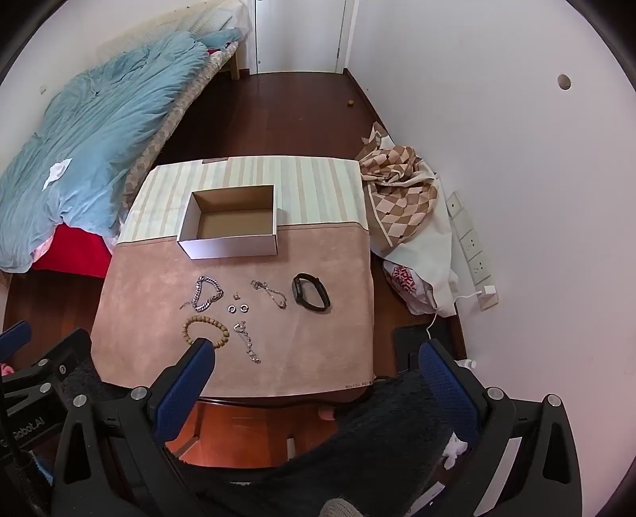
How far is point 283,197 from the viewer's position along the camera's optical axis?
526 millimetres

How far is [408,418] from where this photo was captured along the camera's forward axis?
0.959ft

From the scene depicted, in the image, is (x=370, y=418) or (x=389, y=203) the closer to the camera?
(x=370, y=418)

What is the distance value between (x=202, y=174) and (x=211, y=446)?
2.819 ft

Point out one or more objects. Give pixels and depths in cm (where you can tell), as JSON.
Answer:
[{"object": "chunky silver chain", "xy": [206, 294]}, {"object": "wooden bead bracelet", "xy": [204, 320]}, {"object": "black smart band", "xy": [312, 296]}, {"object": "small table", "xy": [326, 350], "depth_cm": 39.6}, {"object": "empty white cardboard box", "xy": [228, 244], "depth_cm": 41.1}, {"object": "blue duvet", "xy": [87, 131]}]

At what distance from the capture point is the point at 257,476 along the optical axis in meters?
0.31

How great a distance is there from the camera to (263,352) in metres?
0.39

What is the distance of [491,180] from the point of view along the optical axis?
59.0 centimetres

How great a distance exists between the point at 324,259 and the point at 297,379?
0.739 ft

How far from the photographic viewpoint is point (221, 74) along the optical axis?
67.64 inches

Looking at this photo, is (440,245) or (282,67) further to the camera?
(282,67)

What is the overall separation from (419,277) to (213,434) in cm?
87.6

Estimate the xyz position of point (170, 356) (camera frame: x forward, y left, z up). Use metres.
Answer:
(0.362, 0.260, -0.153)

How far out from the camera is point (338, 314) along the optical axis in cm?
42.5

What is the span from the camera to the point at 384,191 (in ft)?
3.09

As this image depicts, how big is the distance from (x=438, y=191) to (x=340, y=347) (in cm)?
70.5

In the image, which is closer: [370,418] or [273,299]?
[370,418]

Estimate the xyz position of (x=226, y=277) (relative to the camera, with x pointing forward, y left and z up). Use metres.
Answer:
(0.436, 0.167, -0.014)
